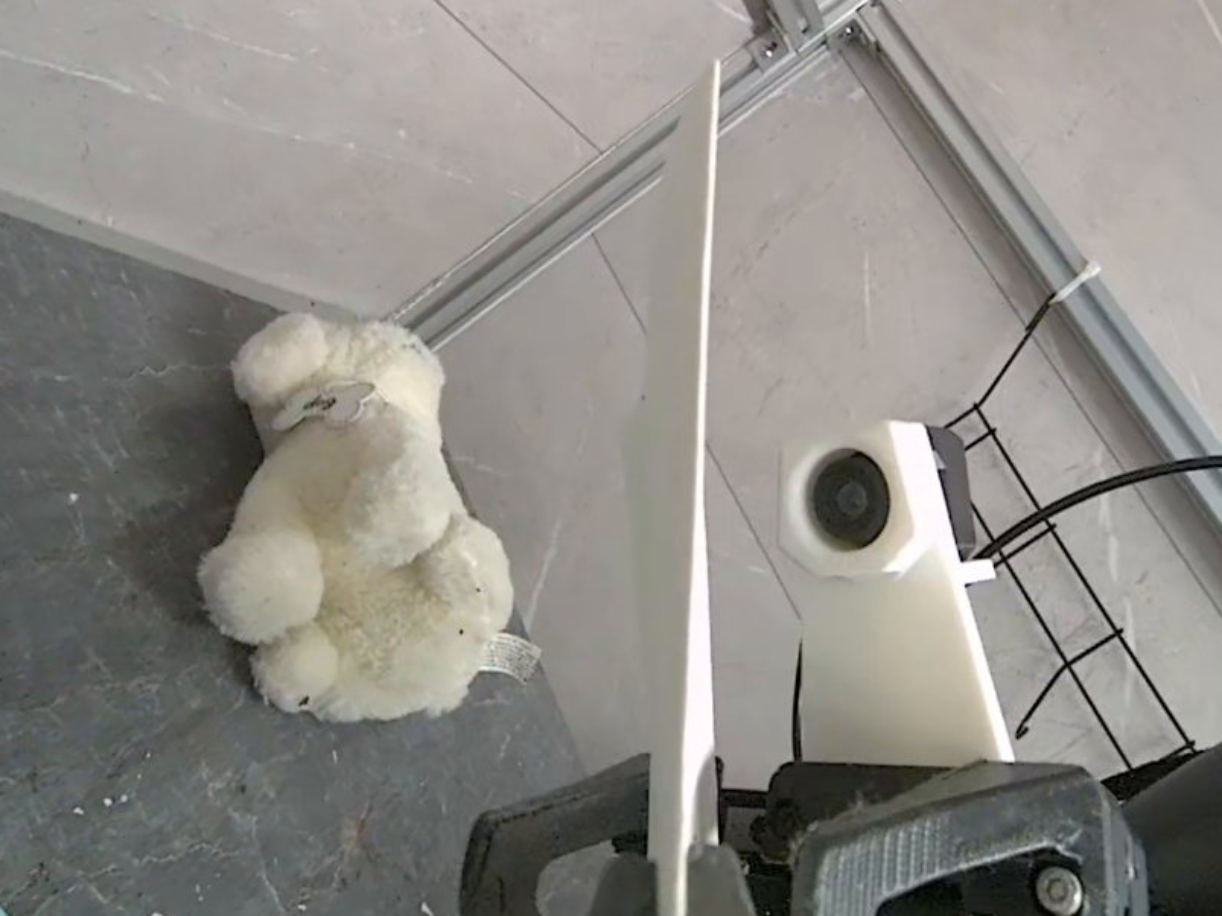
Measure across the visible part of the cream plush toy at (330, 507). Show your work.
True size ~ 21.6 cm
Edge pixels: (270, 325), (400, 716)
Size in the image = sqrt((400 - 270)**2 + (716 - 325)**2) = 412 px
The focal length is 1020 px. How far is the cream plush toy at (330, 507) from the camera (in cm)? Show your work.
Distance from the camera = focal length * true size / size in the image = 1020 * 21.6 / 412 = 53.5 cm
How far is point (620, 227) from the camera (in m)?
0.880
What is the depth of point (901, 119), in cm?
80.9
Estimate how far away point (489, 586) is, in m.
0.524
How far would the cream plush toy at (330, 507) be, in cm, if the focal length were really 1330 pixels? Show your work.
Distance from the camera = focal length * true size / size in the image = 1330 * 21.6 / 412 = 69.7 cm
